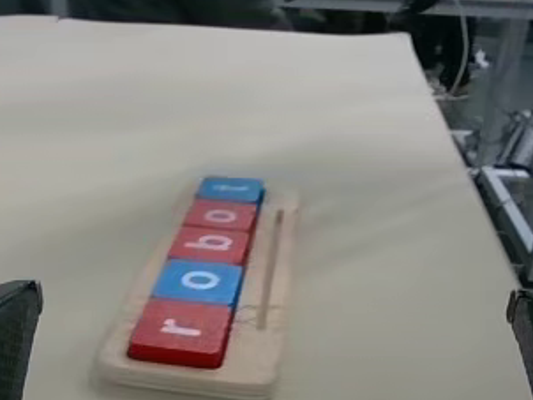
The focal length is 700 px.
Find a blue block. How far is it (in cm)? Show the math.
Location: (189, 281)
Opposite edges: (159, 277), (240, 286)
Span in the image = √((240 - 159)² + (286 - 277)²) = 81 px
True span ≈ 2.9 cm
Depth = focal length × true span / span in the image = 700 × 2.9 / 81 = 25.1 cm
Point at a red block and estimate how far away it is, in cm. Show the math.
Location: (175, 333)
Opposite edges: (135, 328), (226, 339)
Span in the image = √((226 - 135)² + (339 - 328)²) = 92 px
True span ≈ 3.0 cm
Depth = focal length × true span / span in the image = 700 × 3.0 / 92 = 22.8 cm
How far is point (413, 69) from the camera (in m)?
0.619
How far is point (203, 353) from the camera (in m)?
0.214
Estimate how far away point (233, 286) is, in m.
0.248
